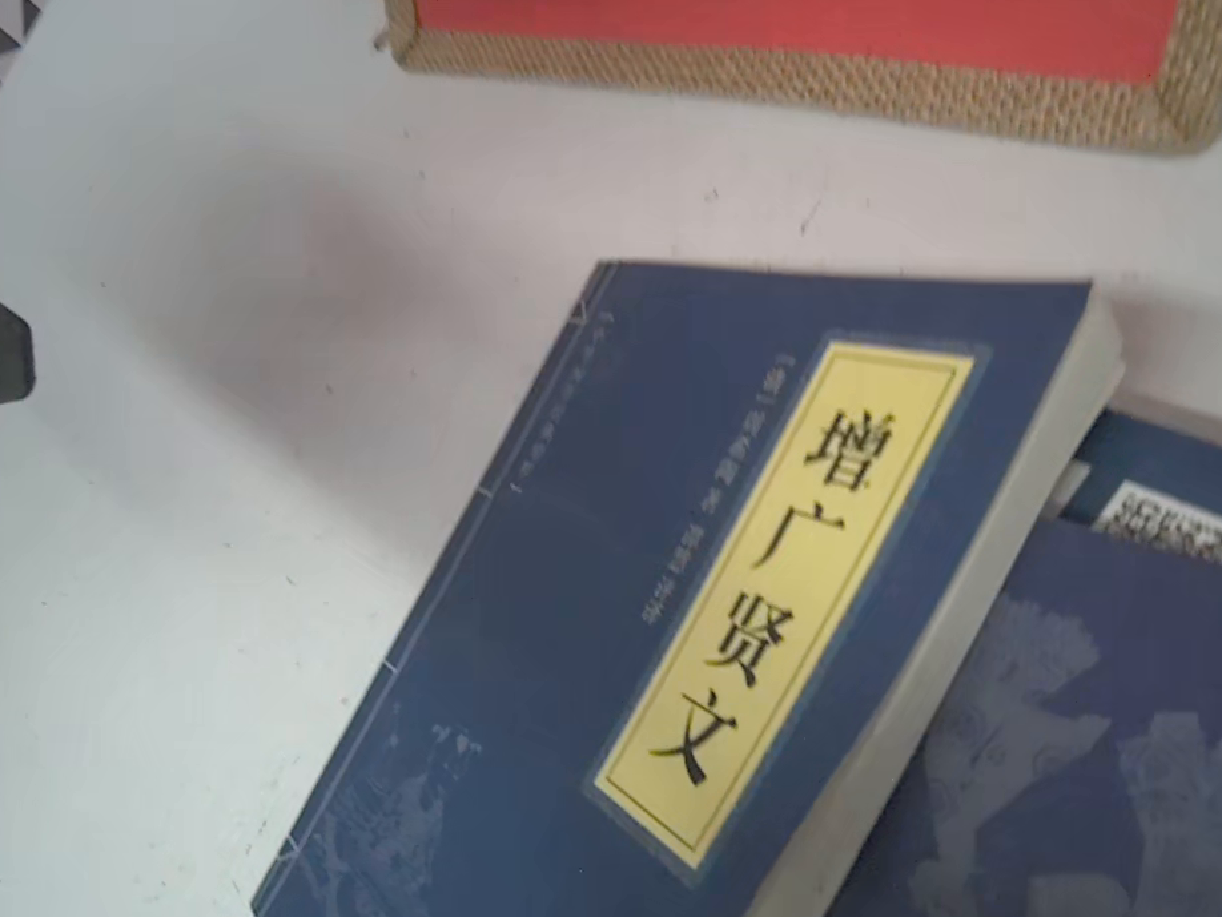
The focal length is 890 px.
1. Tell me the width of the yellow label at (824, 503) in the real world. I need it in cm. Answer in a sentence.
The real-world width of the yellow label at (824, 503) is close to 2.4 cm.
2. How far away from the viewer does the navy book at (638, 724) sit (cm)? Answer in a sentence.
The navy book at (638, 724) has a depth from the camera of 16.2 cm.
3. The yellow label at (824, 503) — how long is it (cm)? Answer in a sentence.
Judging from the image, the yellow label at (824, 503) is about 9.0 cm long.
